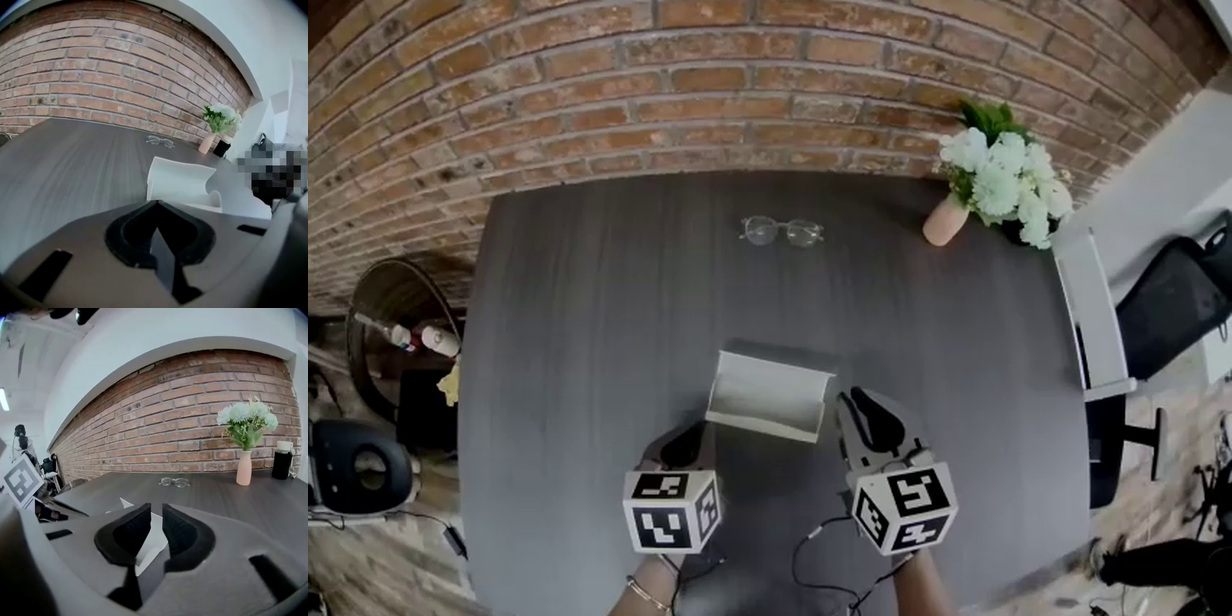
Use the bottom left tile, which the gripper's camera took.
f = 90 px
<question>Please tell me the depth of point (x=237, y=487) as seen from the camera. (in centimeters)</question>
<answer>~24.9 cm</answer>
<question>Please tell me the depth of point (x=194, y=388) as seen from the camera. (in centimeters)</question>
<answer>~36.0 cm</answer>
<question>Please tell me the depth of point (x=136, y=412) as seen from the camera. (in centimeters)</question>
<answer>~52.4 cm</answer>
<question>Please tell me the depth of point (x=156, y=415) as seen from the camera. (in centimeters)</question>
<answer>~48.1 cm</answer>
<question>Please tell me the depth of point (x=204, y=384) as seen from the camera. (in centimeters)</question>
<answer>~33.4 cm</answer>
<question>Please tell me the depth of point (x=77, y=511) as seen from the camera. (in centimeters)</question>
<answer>~15.4 cm</answer>
